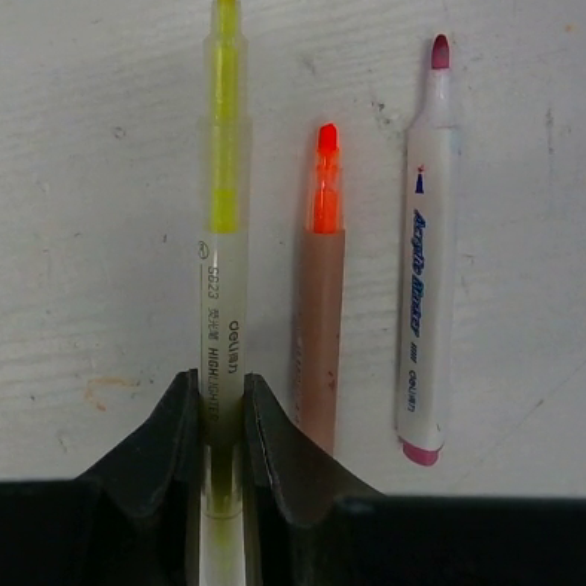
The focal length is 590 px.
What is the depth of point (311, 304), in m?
0.153
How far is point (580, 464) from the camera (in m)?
0.174
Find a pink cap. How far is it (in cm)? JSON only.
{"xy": [427, 458], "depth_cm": 16.3}
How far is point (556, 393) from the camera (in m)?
0.167
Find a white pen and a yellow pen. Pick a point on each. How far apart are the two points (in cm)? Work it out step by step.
White pen: pixel (424, 393), depth ≈ 15.8 cm
Yellow pen: pixel (225, 128), depth ≈ 13.9 cm
Offset across the image ≈ 8.5 cm
Depth offset = 15.8 - 13.9 = 1.9 cm
Total distance = √(offset across the image² + depth offset²) = √(8.5² + 1.9²) = 8.7 cm
